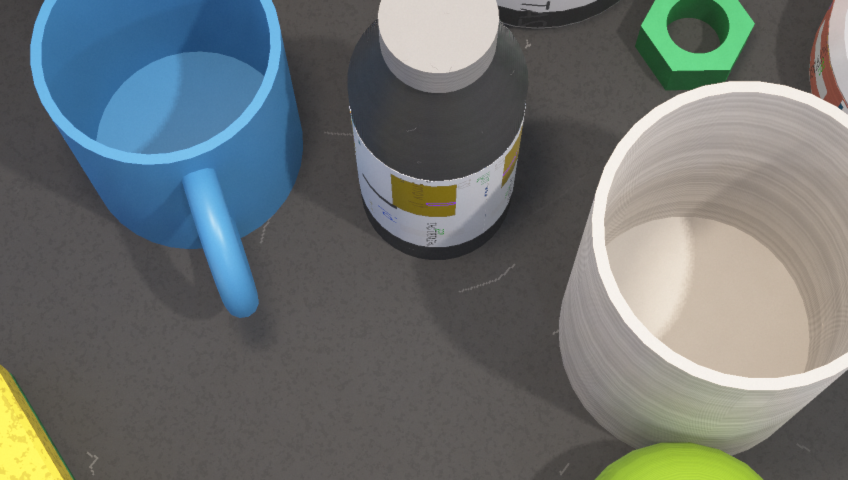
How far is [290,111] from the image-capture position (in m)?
0.486

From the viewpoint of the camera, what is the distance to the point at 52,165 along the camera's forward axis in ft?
1.731

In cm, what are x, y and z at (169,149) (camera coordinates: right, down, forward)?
(-8.3, -3.0, 52.5)

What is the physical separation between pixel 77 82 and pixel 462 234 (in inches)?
5.01

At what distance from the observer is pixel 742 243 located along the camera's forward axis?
20.26 inches

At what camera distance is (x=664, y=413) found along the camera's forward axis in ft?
1.450

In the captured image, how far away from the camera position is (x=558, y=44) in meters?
0.539

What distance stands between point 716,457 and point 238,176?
15.9cm

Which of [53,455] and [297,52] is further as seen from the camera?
[297,52]

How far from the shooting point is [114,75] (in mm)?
522

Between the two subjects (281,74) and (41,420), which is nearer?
(281,74)

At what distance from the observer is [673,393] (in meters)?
0.418

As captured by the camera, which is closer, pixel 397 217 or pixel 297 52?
pixel 397 217

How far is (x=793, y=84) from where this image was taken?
1.755 feet

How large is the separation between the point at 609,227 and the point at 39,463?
0.184 meters

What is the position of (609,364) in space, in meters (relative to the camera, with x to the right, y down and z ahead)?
(0.051, 0.034, 0.440)

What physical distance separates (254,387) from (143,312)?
0.044 m
